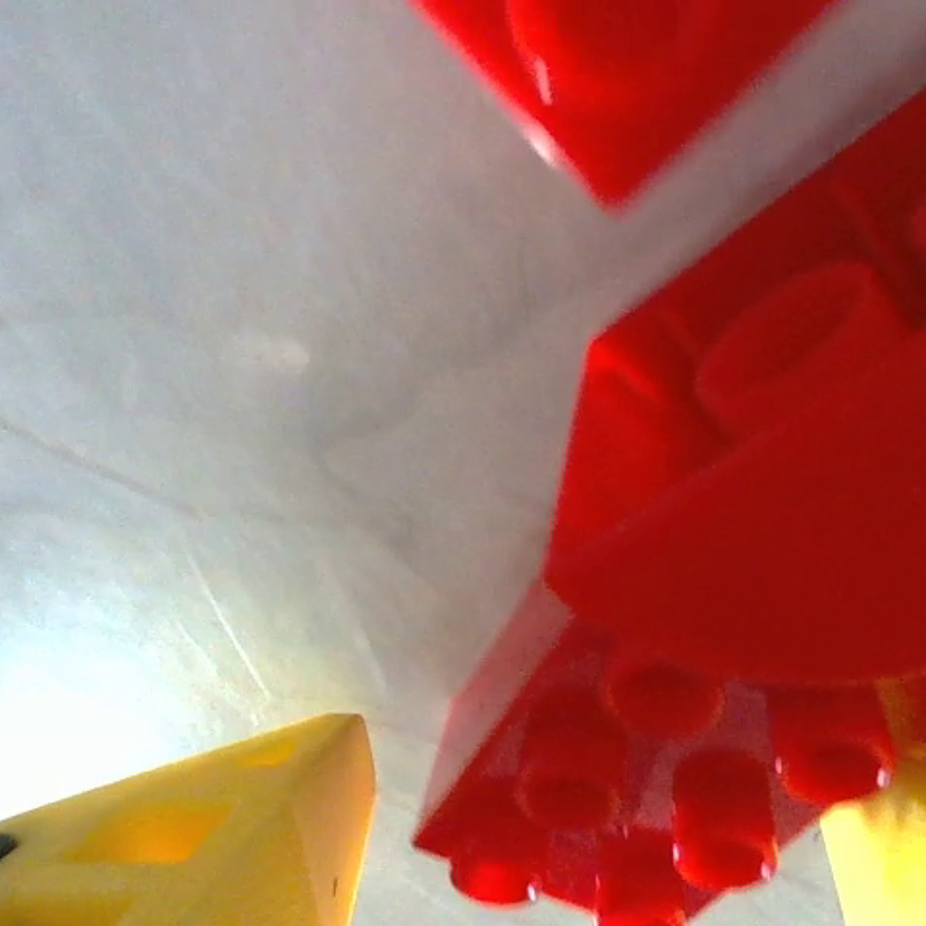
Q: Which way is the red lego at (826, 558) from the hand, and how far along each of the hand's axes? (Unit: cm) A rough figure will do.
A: 1 cm right / 5 cm up / 3 cm back
